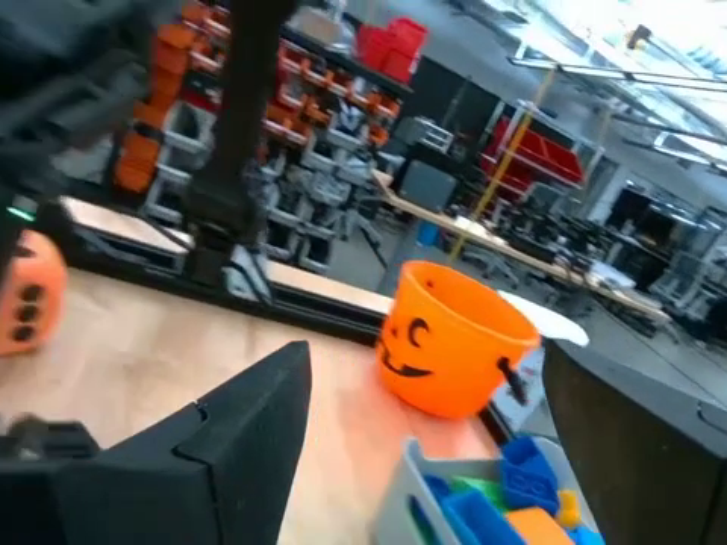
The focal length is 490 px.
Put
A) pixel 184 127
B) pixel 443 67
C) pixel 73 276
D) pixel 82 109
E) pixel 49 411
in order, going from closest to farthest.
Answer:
pixel 82 109 → pixel 49 411 → pixel 73 276 → pixel 184 127 → pixel 443 67

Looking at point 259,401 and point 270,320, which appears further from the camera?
point 270,320

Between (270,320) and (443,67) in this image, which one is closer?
(270,320)

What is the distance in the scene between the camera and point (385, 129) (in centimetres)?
211.5

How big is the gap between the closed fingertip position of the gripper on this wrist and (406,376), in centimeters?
43.6

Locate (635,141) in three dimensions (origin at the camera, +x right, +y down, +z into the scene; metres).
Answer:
(2.846, -1.371, 5.012)

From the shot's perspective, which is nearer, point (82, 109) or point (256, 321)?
point (82, 109)

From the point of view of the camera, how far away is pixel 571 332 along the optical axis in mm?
2040

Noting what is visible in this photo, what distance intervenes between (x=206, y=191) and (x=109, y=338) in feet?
0.583

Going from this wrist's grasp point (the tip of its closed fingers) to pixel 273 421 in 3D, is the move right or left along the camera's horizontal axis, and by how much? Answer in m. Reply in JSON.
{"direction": "left", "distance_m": 0.028}

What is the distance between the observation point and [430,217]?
7.147 ft

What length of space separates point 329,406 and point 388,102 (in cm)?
180.9

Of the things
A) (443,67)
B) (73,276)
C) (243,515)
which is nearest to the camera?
(243,515)

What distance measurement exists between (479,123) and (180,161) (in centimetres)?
333.6

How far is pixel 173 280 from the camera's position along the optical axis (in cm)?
55.1

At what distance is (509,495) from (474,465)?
38mm

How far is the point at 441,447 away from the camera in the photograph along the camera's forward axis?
50.9 cm

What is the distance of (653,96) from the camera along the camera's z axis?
482.0 centimetres

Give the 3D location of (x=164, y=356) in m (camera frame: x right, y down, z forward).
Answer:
(-0.183, 0.077, 0.455)

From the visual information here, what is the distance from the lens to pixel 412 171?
2.188 m

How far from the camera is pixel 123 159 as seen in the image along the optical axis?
7.761 feet

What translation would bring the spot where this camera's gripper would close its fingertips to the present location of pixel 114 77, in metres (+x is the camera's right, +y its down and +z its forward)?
(-0.112, -0.096, 0.086)

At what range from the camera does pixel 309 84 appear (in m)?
1.994

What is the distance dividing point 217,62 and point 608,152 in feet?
14.390

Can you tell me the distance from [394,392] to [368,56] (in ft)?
5.839

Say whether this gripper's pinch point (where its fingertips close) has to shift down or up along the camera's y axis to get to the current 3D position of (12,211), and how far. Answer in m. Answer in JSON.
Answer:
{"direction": "up", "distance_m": 0.042}

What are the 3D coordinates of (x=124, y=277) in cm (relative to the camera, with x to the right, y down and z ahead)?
(-25.8, 0.6, 53.6)
